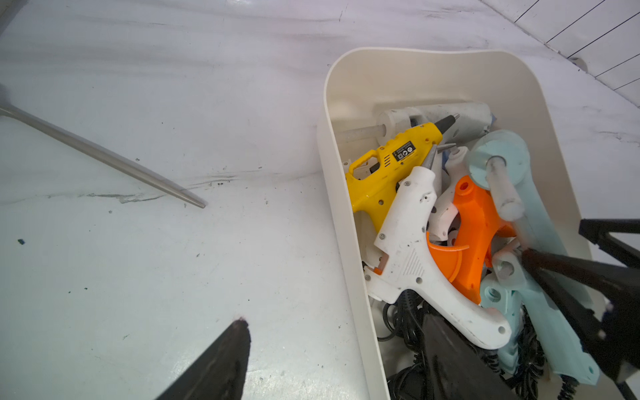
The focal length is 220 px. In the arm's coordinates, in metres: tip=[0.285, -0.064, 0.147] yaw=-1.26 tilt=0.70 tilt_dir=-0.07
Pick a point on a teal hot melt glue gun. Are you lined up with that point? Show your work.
Teal hot melt glue gun: at (516, 151)
Where the gripper would land if lowered vertically: (289, 278)
Gap right in the picture ≈ 0.149 m
Gap up in the picture ≈ 0.093 m
Picture right, in the arm's axes = (cos(yaw), sin(yaw)) = (cos(-1.26), sin(-1.26)) = (0.306, -0.952)
Picture up, in the arm's axes = (-sin(yaw), cos(yaw)) = (0.952, 0.306)
Move = gap right × picture right + gap up × picture up = 0.149 × (0.306, -0.952) + 0.093 × (0.952, 0.306) = (0.134, -0.113) m
New position = tip + move = (0.285, -0.064) + (0.134, -0.113) = (0.419, -0.177) m
Length of the move = √(0.134² + (-0.113)²) = 0.175 m
Lined up (within 0.02 m)? 0.175 ≥ 0.02, so no
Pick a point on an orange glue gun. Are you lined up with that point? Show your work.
Orange glue gun: at (475, 222)
Where the gripper would land if lowered vertically: (289, 278)
Gap right in the picture ≈ 0.140 m
Gap up in the picture ≈ 0.047 m
Picture right, in the arm's axes = (cos(yaw), sin(yaw)) = (cos(-1.26), sin(-1.26)) = (0.306, -0.952)
Picture up, in the arm's axes = (-sin(yaw), cos(yaw)) = (0.952, 0.306)
Move = gap right × picture right + gap up × picture up = 0.140 × (0.306, -0.952) + 0.047 × (0.952, 0.306) = (0.088, -0.119) m
New position = tip + move = (0.285, -0.064) + (0.088, -0.119) = (0.373, -0.183) m
Length of the move = √(0.088² + (-0.119)²) = 0.148 m
Lined up (within 0.02 m)? 0.148 ≥ 0.02, so no
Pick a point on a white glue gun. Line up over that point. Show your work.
White glue gun: at (408, 249)
Where the gripper would land if lowered vertically: (289, 278)
Gap right in the picture ≈ 0.079 m
Gap up in the picture ≈ 0.027 m
Picture right, in the arm's axes = (cos(yaw), sin(yaw)) = (cos(-1.26), sin(-1.26)) = (0.306, -0.952)
Picture up, in the arm's axes = (-sin(yaw), cos(yaw)) = (0.952, 0.306)
Move = gap right × picture right + gap up × picture up = 0.079 × (0.306, -0.952) + 0.027 × (0.952, 0.306) = (0.050, -0.067) m
New position = tip + move = (0.285, -0.064) + (0.050, -0.067) = (0.335, -0.131) m
Length of the move = √(0.050² + (-0.067)²) = 0.084 m
Lined up before moving (within 0.02 m)? 0.084 ≥ 0.02, so no
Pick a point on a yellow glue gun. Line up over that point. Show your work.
Yellow glue gun: at (391, 163)
Where the gripper would land if lowered vertically: (289, 278)
Gap right in the picture ≈ 0.076 m
Gap up in the picture ≈ 0.094 m
Picture right, in the arm's axes = (cos(yaw), sin(yaw)) = (cos(-1.26), sin(-1.26)) = (0.306, -0.952)
Picture up, in the arm's axes = (-sin(yaw), cos(yaw)) = (0.952, 0.306)
Move = gap right × picture right + gap up × picture up = 0.076 × (0.306, -0.952) + 0.094 × (0.952, 0.306) = (0.113, -0.044) m
New position = tip + move = (0.285, -0.064) + (0.113, -0.044) = (0.398, -0.108) m
Length of the move = √(0.113² + (-0.044)²) = 0.121 m
Lined up before moving (within 0.02 m)? 0.121 ≥ 0.02, so no
